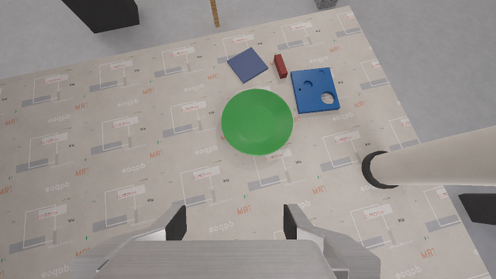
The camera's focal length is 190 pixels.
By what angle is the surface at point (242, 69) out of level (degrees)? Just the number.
0

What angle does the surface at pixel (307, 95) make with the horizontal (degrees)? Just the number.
0

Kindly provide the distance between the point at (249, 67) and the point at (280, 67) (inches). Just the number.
3.5

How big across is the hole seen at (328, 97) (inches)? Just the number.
1.5

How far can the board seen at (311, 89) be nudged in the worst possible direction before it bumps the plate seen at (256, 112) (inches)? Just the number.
1.1

